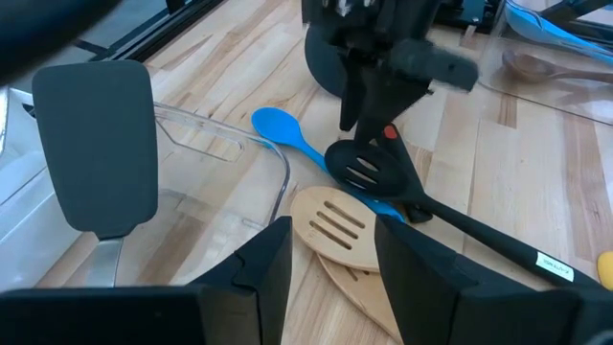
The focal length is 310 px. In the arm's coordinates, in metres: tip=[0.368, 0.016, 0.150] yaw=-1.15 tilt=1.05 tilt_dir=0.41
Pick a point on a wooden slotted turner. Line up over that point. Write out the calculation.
Wooden slotted turner: at (332, 218)
Spot straight below the gripper: (317, 338)
Gap right in the image ≈ 0.015 m
Gap up in the image ≈ 0.092 m
Image right, in the arm's axes = (cos(yaw), sin(yaw)) = (cos(-1.15), sin(-1.15)) = (0.408, -0.913)
Image up, in the arm's axes = (-sin(yaw), cos(yaw)) = (0.913, 0.408)
Move = gap right × image right + gap up × image up = 0.015 × (0.408, -0.913) + 0.092 × (0.913, 0.408) = (0.090, 0.024) m
Target = tip + move = (0.368, 0.016) + (0.090, 0.024) = (0.458, 0.040) m
Distance to move = √(0.090² + 0.024²) = 0.093 m
Already lined up (within 0.02 m)? 0.093 ≥ 0.02, so no
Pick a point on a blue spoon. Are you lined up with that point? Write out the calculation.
Blue spoon: at (275, 124)
Spot straight below the gripper: (317, 338)
Gap right in the image ≈ -0.045 m
Gap up in the image ≈ 0.211 m
Image right, in the arm's axes = (cos(yaw), sin(yaw)) = (cos(-1.15), sin(-1.15)) = (0.408, -0.913)
Image up, in the arm's axes = (-sin(yaw), cos(yaw)) = (0.913, 0.408)
Move = gap right × image right + gap up × image up = -0.045 × (0.408, -0.913) + 0.211 × (0.913, 0.408) = (0.174, 0.127) m
Target = tip + move = (0.368, 0.016) + (0.174, 0.127) = (0.542, 0.143) m
Distance to move = √(0.174² + 0.127²) = 0.215 m
Lined up (within 0.02 m)? 0.215 ≥ 0.02, so no
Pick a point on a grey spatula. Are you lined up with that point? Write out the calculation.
Grey spatula: at (92, 95)
Spot straight below the gripper: (317, 338)
Gap right in the image ≈ -0.160 m
Gap up in the image ≈ 0.124 m
Image right, in the arm's axes = (cos(yaw), sin(yaw)) = (cos(-1.15), sin(-1.15)) = (0.408, -0.913)
Image up, in the arm's axes = (-sin(yaw), cos(yaw)) = (0.913, 0.408)
Move = gap right × image right + gap up × image up = -0.160 × (0.408, -0.913) + 0.124 × (0.913, 0.408) = (0.048, 0.197) m
Target = tip + move = (0.368, 0.016) + (0.048, 0.197) = (0.416, 0.213) m
Distance to move = √(0.048² + 0.197²) = 0.203 m
Lined up (within 0.02 m)? 0.203 ≥ 0.02, so no
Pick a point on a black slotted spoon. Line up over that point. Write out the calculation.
Black slotted spoon: at (377, 177)
Spot straight below the gripper: (317, 338)
Gap right in the image ≈ 0.056 m
Gap up in the image ≈ 0.128 m
Image right, in the arm's axes = (cos(yaw), sin(yaw)) = (cos(-1.15), sin(-1.15)) = (0.408, -0.913)
Image up, in the arm's axes = (-sin(yaw), cos(yaw)) = (0.913, 0.408)
Move = gap right × image right + gap up × image up = 0.056 × (0.408, -0.913) + 0.128 × (0.913, 0.408) = (0.140, 0.001) m
Target = tip + move = (0.368, 0.016) + (0.140, 0.001) = (0.508, 0.017) m
Distance to move = √(0.140² + 0.001²) = 0.140 m
Already lined up (within 0.02 m)? 0.140 ≥ 0.02, so no
